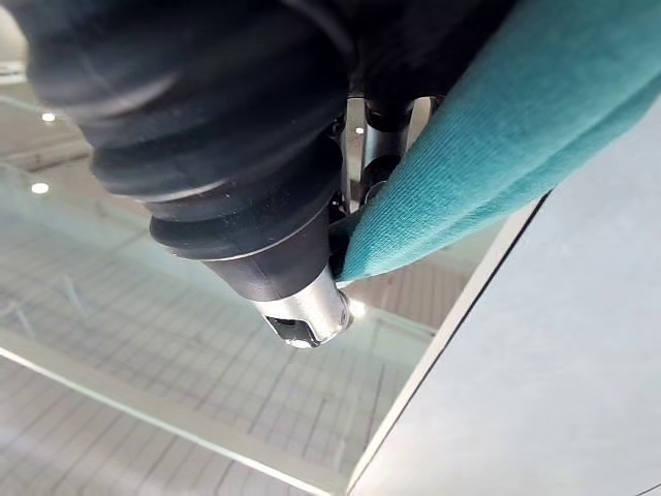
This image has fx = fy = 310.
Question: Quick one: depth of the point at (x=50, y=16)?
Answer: About 38 mm

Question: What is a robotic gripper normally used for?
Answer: It is normally used for grasping and holding objects.

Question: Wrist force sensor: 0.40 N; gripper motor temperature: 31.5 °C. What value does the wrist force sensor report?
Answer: The wrist force sensor reports 0.40 N.

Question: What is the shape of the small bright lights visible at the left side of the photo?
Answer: Small and rounded.

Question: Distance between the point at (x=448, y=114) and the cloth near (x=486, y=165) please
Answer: About 11 mm

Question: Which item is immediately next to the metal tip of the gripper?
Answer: A piece of teal fabric is next to the metal tip.

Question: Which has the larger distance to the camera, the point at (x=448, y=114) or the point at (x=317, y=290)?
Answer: The point at (x=317, y=290)

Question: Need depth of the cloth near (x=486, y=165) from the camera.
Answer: About 50 mm

